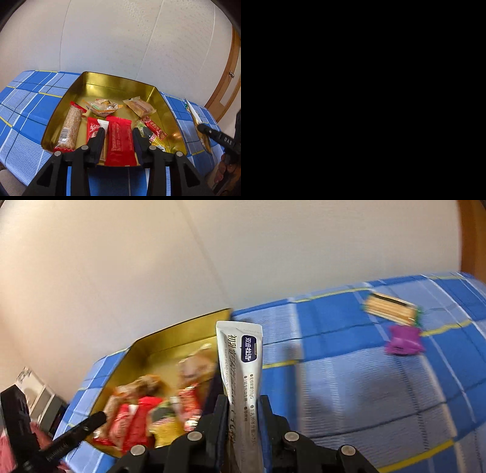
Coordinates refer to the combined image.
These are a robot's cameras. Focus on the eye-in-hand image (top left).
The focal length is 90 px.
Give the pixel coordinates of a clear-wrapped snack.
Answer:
(104, 106)

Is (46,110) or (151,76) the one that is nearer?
(46,110)

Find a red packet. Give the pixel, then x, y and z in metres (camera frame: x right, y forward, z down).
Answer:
[120,135], at (0.004, 0.177, 0.063)

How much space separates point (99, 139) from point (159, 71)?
1.432 ft

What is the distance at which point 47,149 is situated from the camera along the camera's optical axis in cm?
10.0

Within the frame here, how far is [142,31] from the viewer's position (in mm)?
283

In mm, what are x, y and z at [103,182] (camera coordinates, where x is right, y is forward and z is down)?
(-26, 113, 133)

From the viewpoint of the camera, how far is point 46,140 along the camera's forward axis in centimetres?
10.4

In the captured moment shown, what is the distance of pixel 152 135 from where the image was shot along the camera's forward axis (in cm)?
17.4

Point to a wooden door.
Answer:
[225,84]

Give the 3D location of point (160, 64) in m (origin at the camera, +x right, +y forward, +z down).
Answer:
(0.200, 0.380, -0.194)

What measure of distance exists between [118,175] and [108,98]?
0.715ft

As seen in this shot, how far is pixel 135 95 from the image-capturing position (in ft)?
1.112

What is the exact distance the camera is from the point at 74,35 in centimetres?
27.9

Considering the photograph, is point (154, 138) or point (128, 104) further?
point (128, 104)

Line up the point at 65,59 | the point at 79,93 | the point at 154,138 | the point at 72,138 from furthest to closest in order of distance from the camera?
the point at 65,59 > the point at 79,93 > the point at 154,138 > the point at 72,138

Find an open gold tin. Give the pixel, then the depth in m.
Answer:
(114, 81), 0.320 m

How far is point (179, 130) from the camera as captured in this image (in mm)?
179

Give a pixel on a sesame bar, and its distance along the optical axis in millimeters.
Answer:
(70, 127), 142 millimeters

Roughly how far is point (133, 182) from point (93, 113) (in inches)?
7.19

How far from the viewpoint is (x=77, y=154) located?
6.4cm

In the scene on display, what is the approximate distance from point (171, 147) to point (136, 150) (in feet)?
0.549

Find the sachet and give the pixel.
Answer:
[194,111]
